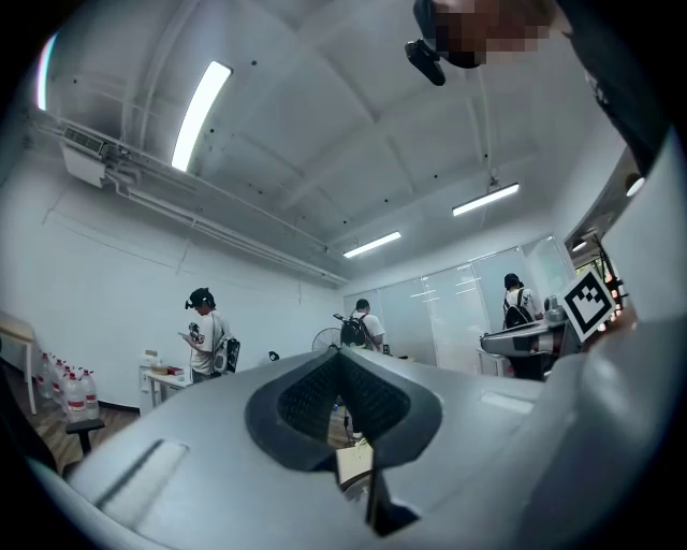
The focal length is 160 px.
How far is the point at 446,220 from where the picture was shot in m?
3.497

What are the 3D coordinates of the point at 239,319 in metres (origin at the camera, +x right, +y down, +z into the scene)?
(-1.720, 0.801, 2.475)

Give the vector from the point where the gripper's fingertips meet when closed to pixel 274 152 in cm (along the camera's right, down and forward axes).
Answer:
(-103.1, -194.6, 196.6)

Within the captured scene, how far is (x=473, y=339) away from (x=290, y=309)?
3.889 meters

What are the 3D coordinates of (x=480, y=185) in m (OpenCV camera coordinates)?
(2.950, -1.849, 2.513)

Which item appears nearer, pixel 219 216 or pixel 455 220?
pixel 219 216

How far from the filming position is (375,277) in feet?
14.315

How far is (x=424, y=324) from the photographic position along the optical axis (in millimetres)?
3260

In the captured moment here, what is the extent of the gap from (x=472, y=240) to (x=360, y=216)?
2684 millimetres

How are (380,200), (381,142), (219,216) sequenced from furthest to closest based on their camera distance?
(380,200) → (219,216) → (381,142)

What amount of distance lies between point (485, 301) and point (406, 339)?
190.1 centimetres

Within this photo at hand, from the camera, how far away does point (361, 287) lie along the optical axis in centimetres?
453.4

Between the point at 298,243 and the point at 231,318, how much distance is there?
2327 millimetres

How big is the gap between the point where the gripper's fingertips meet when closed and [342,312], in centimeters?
471.2

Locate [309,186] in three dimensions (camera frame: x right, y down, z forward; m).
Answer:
(-0.526, -1.515, 2.601)

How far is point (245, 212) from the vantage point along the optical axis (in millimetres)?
2856

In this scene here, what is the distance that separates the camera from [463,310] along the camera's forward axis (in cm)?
285.0

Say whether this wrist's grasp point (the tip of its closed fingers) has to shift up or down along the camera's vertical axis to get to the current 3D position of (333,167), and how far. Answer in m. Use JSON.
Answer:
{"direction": "up", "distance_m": 1.716}

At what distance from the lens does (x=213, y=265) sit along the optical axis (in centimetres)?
234.9

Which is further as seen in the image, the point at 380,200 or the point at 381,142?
the point at 380,200

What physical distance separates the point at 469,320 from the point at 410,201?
2.720 meters

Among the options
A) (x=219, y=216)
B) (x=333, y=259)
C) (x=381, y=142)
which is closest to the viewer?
(x=381, y=142)

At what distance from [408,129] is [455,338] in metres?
3.899

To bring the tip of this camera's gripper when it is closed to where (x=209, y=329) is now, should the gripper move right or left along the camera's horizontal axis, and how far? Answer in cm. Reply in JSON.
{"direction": "left", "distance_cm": 120.6}

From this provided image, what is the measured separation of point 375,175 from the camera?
8.780ft

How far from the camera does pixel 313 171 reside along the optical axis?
2.456m

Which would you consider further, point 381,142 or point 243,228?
point 243,228
